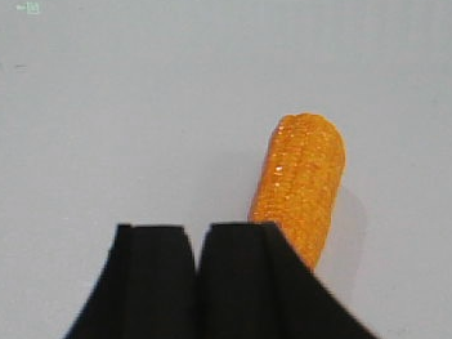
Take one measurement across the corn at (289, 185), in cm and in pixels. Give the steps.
Physical size ≈ 4.3 cm
Edges: (260, 177), (336, 199)
Size in pixels = sqrt((336 - 260)^2 + (199 - 177)^2) = 79 px
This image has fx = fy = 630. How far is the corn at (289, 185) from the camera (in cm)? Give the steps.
Depth = focal length * physical size / size in pixels = 630 * 4.3 / 79 = 34.3 cm
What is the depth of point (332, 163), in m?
0.36
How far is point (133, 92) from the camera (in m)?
0.51
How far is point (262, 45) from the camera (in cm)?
56.1
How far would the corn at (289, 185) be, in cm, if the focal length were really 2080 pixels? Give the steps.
Depth = focal length * physical size / size in pixels = 2080 * 4.3 / 79 = 113.2 cm
